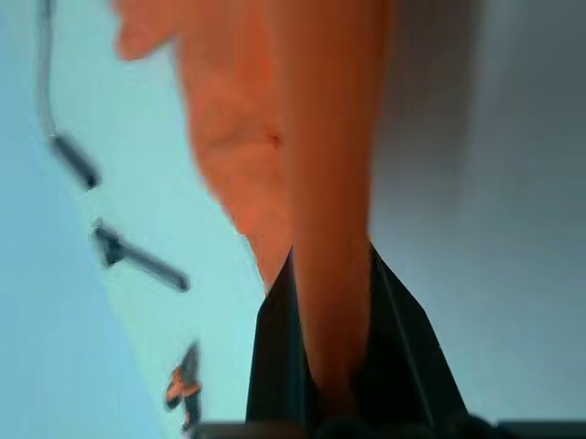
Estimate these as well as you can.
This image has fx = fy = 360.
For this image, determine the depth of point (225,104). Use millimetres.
Around 222 mm.
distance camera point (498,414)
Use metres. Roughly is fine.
Depth: 0.17 m.
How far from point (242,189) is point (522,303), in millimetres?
It's about 162 mm.
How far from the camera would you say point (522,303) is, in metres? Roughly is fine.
It's about 0.15 m away.
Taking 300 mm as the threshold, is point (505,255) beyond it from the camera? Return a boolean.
false
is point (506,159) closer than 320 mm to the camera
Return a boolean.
true
